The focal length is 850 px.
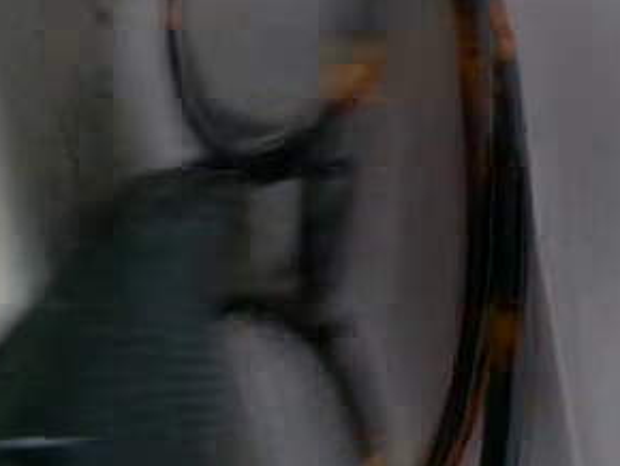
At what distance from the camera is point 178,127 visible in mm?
105

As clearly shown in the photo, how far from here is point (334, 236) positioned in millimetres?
110

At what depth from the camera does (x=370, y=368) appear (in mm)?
109

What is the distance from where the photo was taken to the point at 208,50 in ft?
0.35

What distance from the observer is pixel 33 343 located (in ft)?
0.23

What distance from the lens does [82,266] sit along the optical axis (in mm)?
75

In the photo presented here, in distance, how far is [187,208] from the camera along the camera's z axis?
8.4 centimetres

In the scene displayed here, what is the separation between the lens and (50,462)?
0.06m
